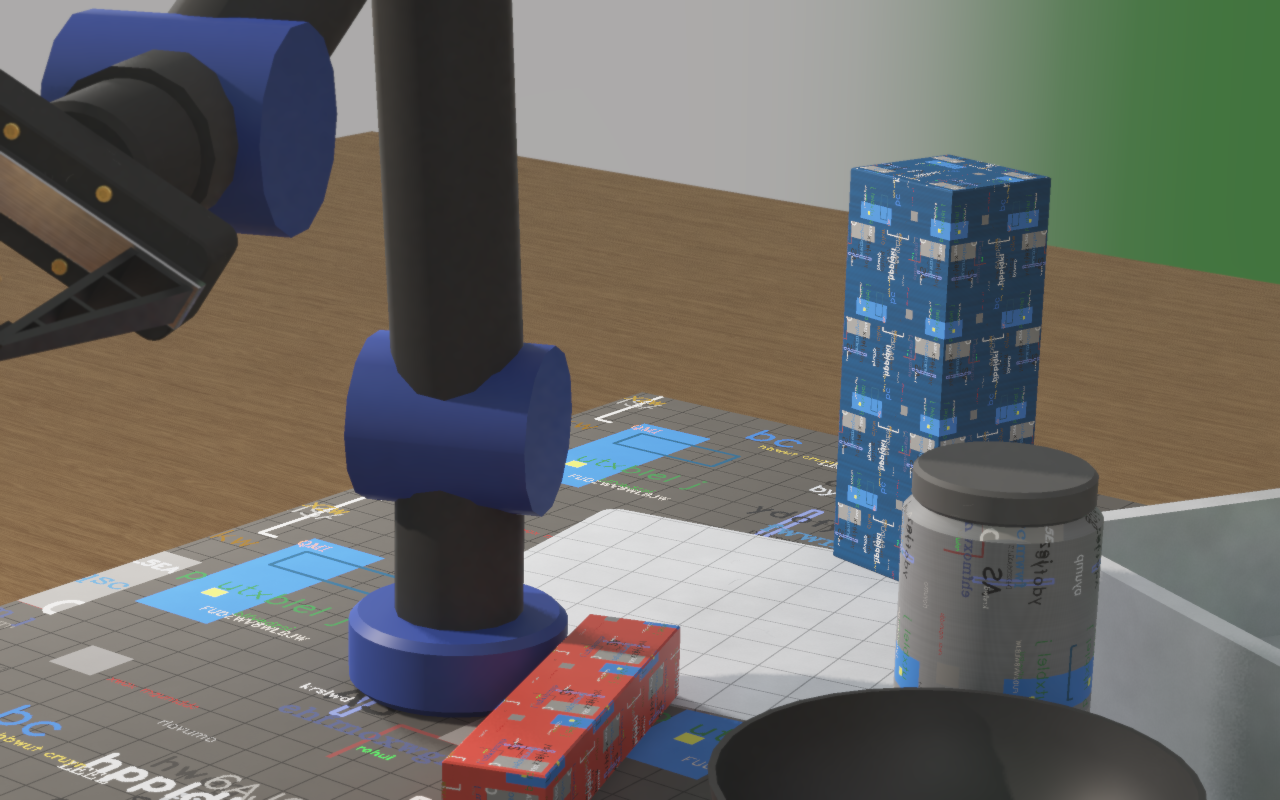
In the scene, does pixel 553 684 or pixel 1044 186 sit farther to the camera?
pixel 1044 186

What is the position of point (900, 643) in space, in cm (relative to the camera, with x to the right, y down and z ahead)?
(11.0, 10.3, 118.4)

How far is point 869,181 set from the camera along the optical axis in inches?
56.16

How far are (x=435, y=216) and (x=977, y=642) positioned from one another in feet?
0.958

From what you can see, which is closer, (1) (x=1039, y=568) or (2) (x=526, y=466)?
(1) (x=1039, y=568)

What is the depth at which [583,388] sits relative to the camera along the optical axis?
5.123 metres

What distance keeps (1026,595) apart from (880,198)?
0.335 metres

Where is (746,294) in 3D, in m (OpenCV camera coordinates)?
(0.223, -0.220, 5.866)

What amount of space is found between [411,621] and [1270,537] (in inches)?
16.60

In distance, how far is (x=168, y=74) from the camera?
94.8cm

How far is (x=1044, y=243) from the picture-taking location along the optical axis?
1.432 metres

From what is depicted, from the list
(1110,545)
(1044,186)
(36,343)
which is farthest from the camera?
(1044,186)

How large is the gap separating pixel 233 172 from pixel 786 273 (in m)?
5.109

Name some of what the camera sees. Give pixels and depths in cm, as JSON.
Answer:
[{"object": "box", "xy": [933, 331], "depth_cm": 140.7}]

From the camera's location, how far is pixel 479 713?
1.261 m

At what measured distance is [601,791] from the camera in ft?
3.905

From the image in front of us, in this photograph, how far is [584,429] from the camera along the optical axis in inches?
67.60

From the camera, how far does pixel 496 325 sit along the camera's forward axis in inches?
48.42
